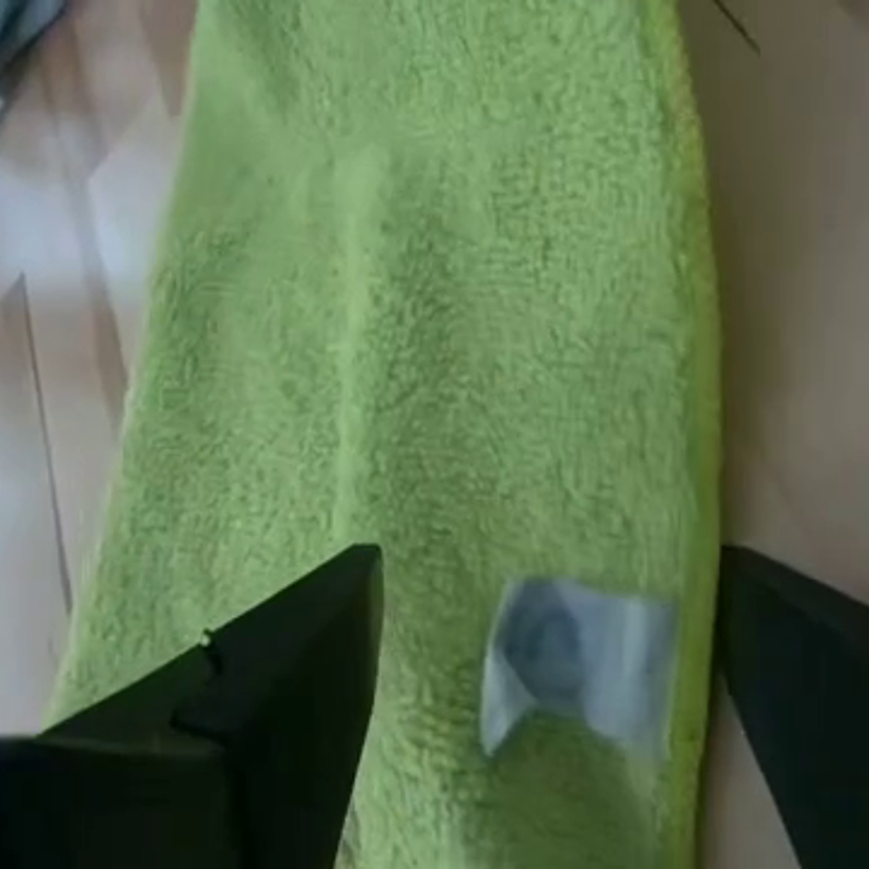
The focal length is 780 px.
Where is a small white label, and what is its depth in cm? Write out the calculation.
Pixel: (573, 662)
Edges: (483, 663), (671, 676)
Size in the image = √((671 - 483)² + (676 - 663)²) = 188 px
Physical size ≈ 2.9 cm
Distance from the camera = focal length × physical size / size in the image = 780 × 2.9 / 188 = 12.0 cm
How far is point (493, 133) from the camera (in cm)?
14.2
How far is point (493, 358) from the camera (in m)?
0.133
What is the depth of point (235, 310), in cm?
17.9
